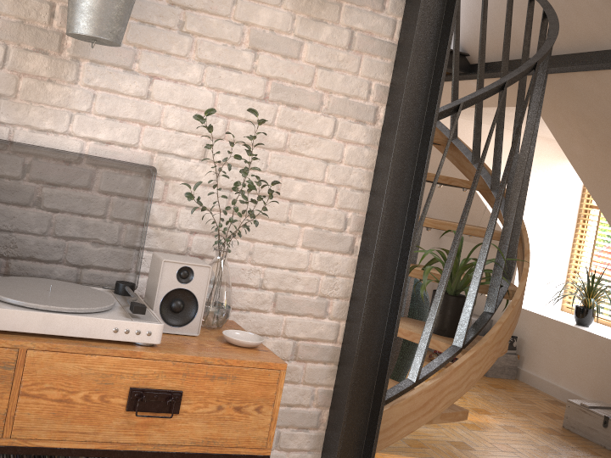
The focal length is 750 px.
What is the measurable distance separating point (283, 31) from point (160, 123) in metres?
0.47

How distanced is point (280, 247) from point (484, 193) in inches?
81.9

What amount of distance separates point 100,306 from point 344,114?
101 cm

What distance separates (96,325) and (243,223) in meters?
0.67

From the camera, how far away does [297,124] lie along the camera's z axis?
2315 mm

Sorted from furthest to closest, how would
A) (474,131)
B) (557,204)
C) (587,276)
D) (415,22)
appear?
1. (557,204)
2. (587,276)
3. (474,131)
4. (415,22)

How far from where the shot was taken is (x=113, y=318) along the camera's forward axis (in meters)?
1.77

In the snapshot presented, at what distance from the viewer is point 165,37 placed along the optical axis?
211 centimetres

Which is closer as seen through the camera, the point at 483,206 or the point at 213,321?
the point at 213,321

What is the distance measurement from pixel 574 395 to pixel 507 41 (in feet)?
11.4

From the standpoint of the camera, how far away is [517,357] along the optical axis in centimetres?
689

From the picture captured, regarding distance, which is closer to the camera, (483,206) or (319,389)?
(319,389)

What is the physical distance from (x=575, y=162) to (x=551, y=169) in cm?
190

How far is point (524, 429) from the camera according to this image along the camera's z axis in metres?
5.38

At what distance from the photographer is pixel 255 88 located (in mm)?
2242

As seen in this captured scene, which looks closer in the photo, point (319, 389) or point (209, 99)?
point (209, 99)

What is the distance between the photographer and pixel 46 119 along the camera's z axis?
6.60 feet

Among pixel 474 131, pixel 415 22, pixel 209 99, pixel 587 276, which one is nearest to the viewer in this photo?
pixel 209 99

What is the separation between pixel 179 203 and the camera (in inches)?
86.5

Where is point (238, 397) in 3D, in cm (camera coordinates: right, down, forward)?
(-16, 41, 186)

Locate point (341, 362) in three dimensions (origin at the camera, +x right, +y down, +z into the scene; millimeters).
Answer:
(114, 426, 2469)

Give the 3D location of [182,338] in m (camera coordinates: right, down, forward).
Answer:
(-0.31, 0.28, 1.94)

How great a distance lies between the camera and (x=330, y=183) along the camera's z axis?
2.39 metres
